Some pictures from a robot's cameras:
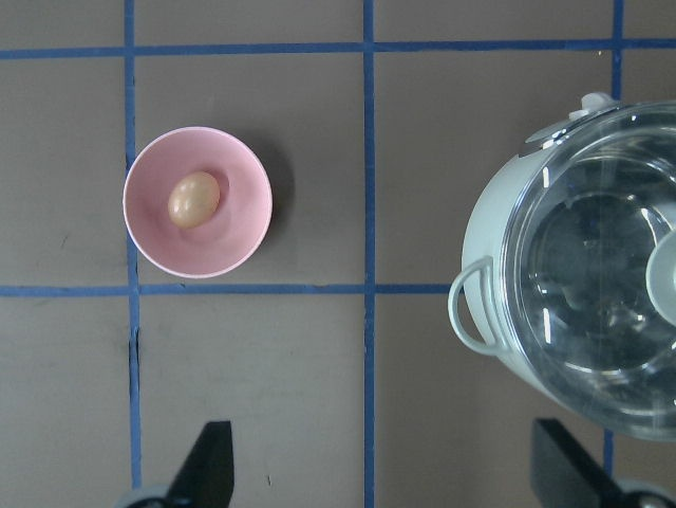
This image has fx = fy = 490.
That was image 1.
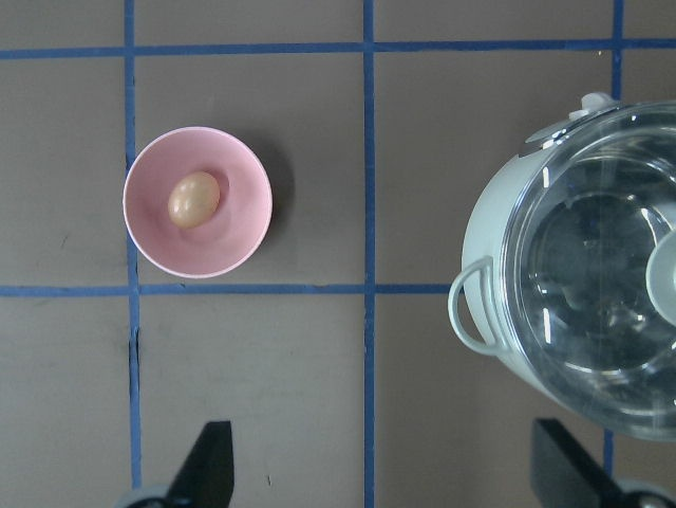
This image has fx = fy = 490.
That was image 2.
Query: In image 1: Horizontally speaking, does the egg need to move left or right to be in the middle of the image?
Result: Right
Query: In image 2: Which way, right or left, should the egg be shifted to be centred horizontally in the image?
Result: Right
